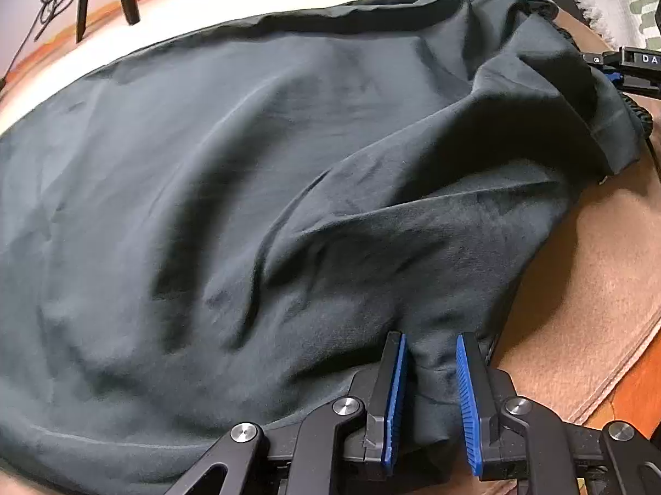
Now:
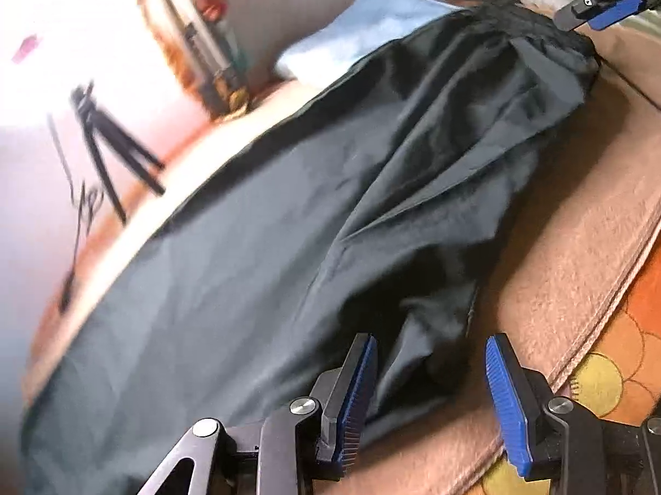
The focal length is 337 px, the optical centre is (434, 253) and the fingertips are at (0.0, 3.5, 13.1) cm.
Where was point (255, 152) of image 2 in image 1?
[257, 28]
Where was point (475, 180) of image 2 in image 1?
[516, 195]
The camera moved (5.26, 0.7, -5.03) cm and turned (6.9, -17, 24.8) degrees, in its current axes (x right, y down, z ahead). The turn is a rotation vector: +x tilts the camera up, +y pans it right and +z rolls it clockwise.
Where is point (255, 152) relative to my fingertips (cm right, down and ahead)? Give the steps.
Match in image 1: (257, 28)
Lens distortion: too large to triangulate
Depth ~ 26.5 cm
Right of the camera ~ -16.2 cm
Down from the camera ~ -9.1 cm
From the fingertips = (right, down, depth) - fingertips = (-16.2, -9.1, 26.5) - (0.0, 3.5, 13.1) = (-16.2, -12.6, 13.4) cm
If I closed now, would that point be between the fingertips? no
